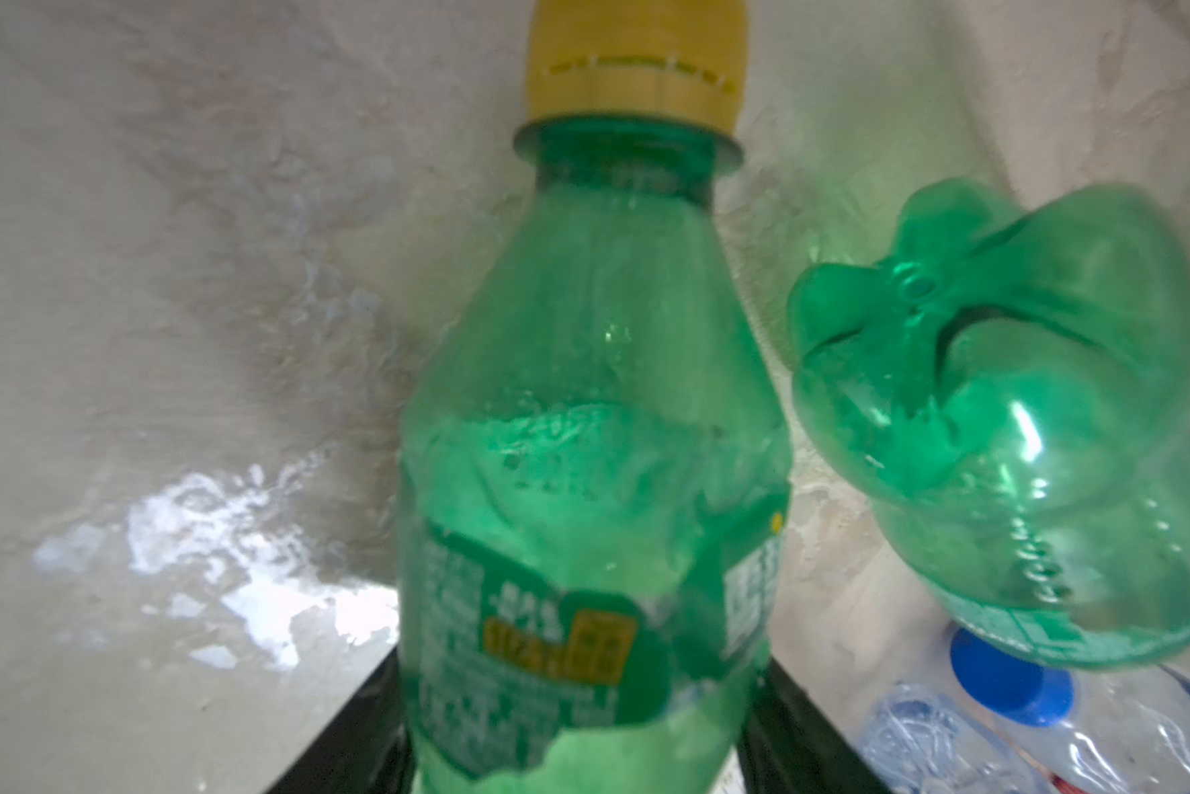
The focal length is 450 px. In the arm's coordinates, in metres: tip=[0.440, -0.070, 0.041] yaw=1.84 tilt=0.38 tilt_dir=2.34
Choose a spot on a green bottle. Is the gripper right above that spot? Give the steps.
Green bottle: at (1001, 376)
Where the gripper would land: (541, 576)
Offset right in the picture ≈ 0.057 m
Offset up in the picture ≈ 0.058 m
Picture right, in the arm's axes = (cos(yaw), sin(yaw)) = (cos(1.84), sin(1.84)) = (-0.266, 0.964)
Picture up, in the arm's axes = (-sin(yaw), cos(yaw)) = (-0.964, -0.266)
Move = offset right × picture right + offset up × picture up = 0.057 × (-0.266, 0.964) + 0.058 × (-0.964, -0.266) = (-0.071, 0.040) m
Target = tip + move = (0.440, -0.070) + (-0.071, 0.040) = (0.369, -0.030) m
Length of the move = √((-0.071)² + 0.040²) = 0.081 m
Lined up (within 0.02 m)? 0.081 ≥ 0.02, so no
